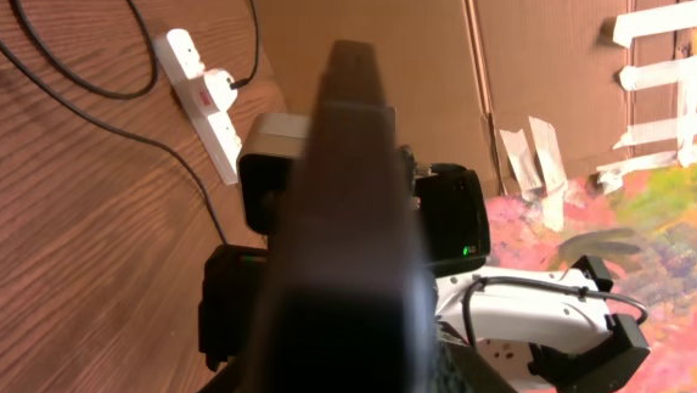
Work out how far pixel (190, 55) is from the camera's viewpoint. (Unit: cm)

48.9

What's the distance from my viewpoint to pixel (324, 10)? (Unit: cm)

81.7

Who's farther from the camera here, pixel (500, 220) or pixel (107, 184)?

pixel (500, 220)

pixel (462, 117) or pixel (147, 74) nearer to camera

pixel (147, 74)

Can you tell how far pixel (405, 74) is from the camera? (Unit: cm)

87.1

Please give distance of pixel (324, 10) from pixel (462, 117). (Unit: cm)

38.6

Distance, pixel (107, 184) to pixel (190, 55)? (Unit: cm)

20.8

